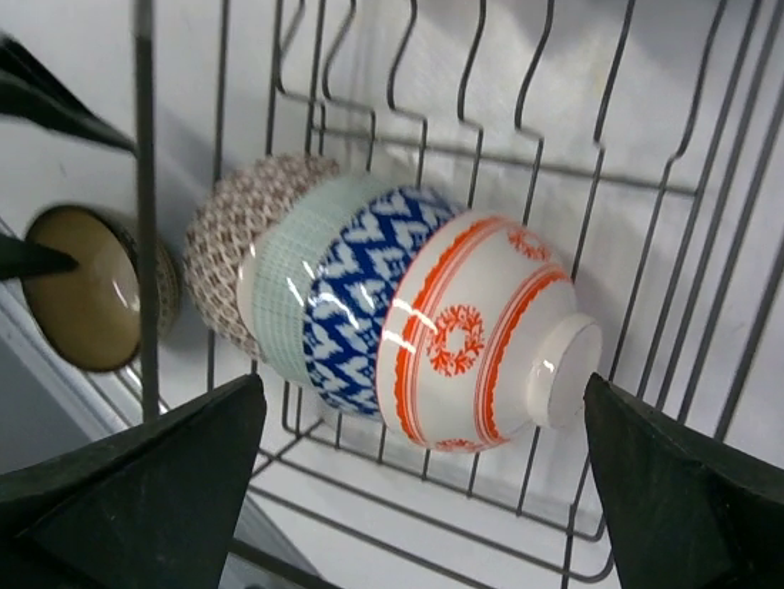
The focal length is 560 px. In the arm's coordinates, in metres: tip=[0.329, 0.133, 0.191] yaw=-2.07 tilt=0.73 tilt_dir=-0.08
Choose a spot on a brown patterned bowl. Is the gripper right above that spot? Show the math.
Brown patterned bowl: pixel (254, 196)
Going straight down, the gripper lands at: (487, 337)
Gap right in the image ≈ -0.118 m
Gap up in the image ≈ 0.051 m
Image right, in the arm's axes = (cos(yaw), sin(yaw)) = (cos(-2.07), sin(-2.07)) = (-0.479, -0.878)
Image up, in the arm's axes = (-sin(yaw), cos(yaw)) = (0.878, -0.479)
Move = gap right × image right + gap up × image up = -0.118 × (-0.479, -0.878) + 0.051 × (0.878, -0.479) = (0.101, 0.079) m
Goal = tip + move = (0.329, 0.133) + (0.101, 0.079) = (0.430, 0.212) m
Distance to move = √(0.101² + 0.079²) = 0.128 m
Lined up (within 0.02 m)? 0.128 ≥ 0.02, so no
